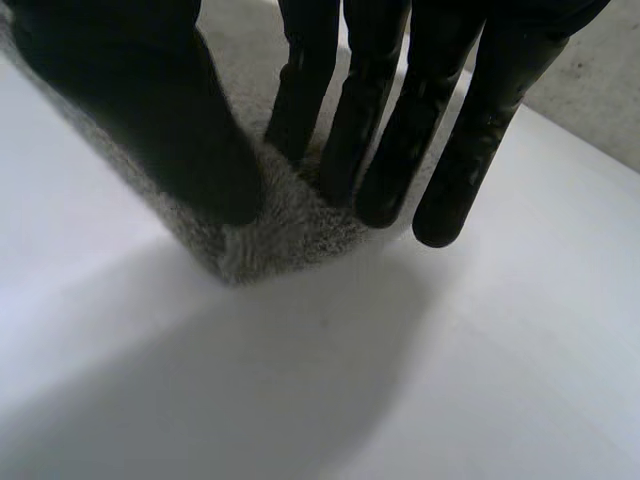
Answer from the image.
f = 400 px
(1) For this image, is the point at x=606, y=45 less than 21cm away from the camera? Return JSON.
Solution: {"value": false}
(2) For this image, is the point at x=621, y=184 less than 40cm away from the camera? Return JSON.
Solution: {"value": false}
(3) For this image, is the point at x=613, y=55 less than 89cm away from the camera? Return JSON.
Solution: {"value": true}
